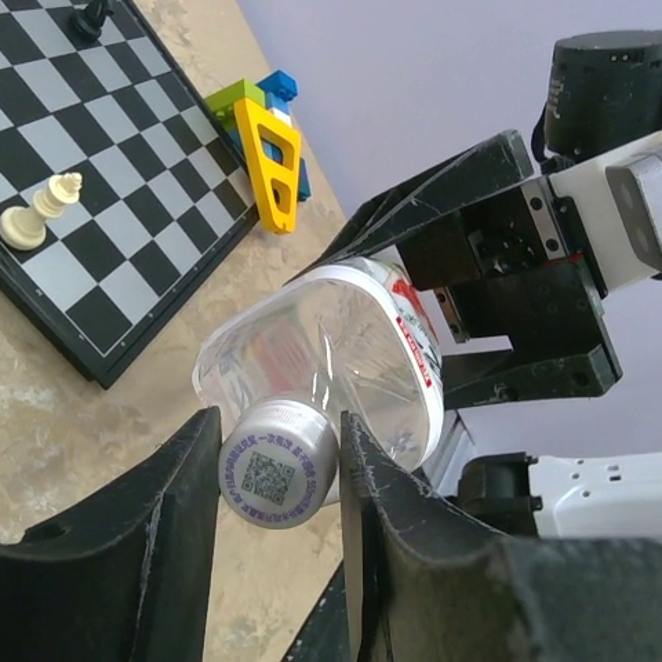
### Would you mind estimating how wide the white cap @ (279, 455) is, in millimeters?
28 mm.

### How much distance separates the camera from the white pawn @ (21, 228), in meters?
0.302 m.

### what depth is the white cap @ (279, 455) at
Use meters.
0.133 m.

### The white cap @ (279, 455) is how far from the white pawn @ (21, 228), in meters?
0.247 m.

